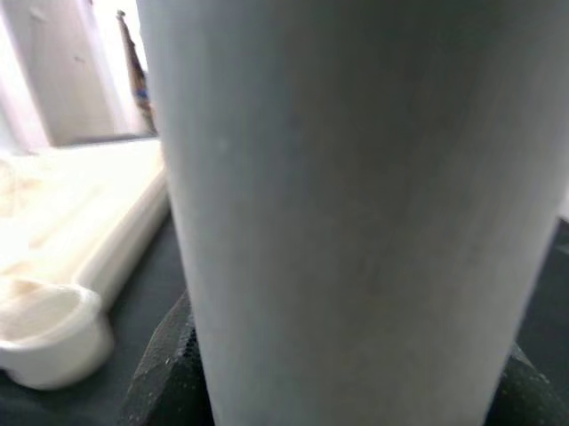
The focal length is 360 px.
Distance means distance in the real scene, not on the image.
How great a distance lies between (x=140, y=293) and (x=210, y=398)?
0.927 feet

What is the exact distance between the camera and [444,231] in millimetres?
46

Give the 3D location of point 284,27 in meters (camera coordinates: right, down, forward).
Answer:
(0.000, -0.020, 0.038)

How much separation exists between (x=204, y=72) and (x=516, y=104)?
3.7cm

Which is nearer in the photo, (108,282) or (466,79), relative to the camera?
(466,79)

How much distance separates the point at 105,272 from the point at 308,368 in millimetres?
307

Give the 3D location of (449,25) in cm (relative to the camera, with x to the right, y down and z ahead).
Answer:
(1.7, -1.9, 3.7)

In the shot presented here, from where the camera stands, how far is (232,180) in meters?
0.047

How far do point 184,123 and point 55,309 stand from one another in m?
0.267

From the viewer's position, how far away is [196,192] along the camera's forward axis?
0.170 feet

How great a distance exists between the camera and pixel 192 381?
61 mm

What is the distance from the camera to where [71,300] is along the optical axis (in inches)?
10.20

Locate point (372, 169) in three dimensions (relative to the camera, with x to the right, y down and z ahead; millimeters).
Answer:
(11, -5, 43)

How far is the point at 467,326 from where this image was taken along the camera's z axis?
5.3 cm

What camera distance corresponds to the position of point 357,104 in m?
0.040

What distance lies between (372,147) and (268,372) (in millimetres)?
39

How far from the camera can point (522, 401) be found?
0.202ft

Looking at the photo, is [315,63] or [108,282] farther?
[108,282]

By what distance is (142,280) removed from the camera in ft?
1.099

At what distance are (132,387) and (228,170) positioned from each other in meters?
0.042

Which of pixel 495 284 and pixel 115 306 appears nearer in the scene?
pixel 495 284
